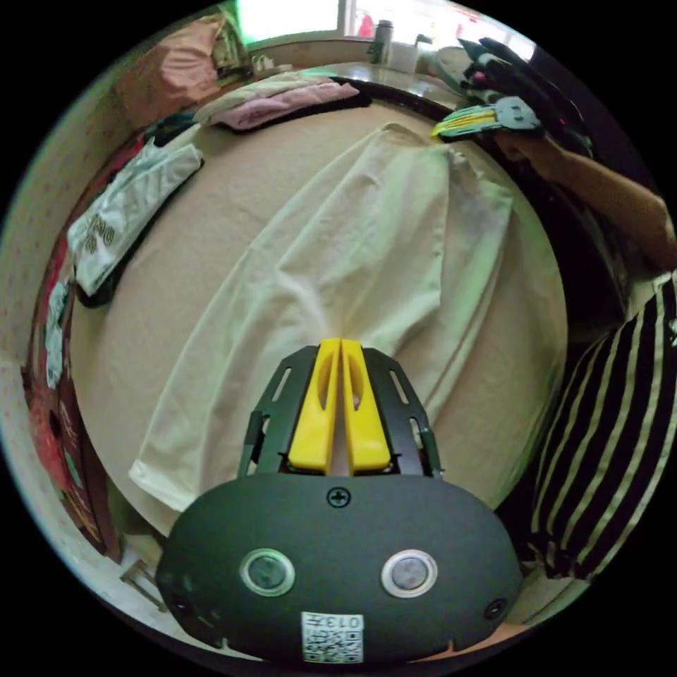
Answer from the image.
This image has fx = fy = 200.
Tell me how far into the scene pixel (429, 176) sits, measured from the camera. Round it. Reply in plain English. Looks like 0.20m.
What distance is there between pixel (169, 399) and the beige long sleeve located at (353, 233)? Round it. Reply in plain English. Best guess: 0.28m.
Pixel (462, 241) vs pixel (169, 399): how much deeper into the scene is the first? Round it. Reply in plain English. by 0.03m
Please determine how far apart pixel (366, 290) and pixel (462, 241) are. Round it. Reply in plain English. That's roughly 0.15m.
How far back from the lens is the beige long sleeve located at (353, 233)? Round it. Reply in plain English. I'd estimate 0.19m.
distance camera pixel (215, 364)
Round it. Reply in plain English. Pixel (215, 364) sits about 0.18m away.
